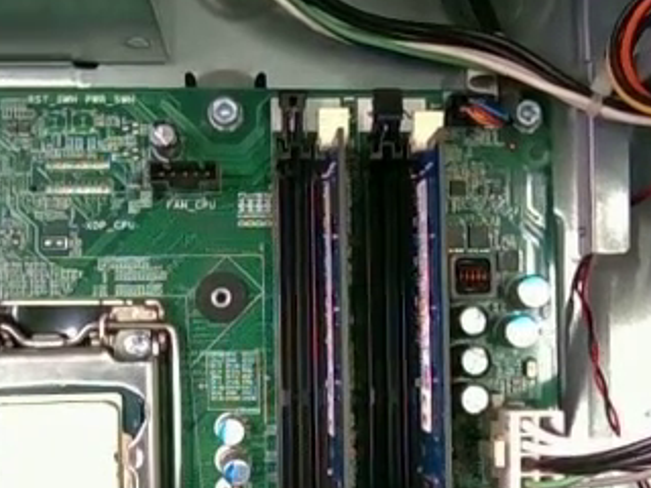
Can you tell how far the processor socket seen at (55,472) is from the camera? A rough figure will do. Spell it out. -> eighteen centimetres
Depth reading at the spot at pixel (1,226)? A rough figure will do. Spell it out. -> nineteen centimetres
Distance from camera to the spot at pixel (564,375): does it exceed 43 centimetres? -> no
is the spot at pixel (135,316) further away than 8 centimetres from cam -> yes
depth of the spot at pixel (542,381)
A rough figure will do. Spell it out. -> nineteen centimetres
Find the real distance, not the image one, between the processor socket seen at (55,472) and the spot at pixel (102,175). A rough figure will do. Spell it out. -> seven centimetres
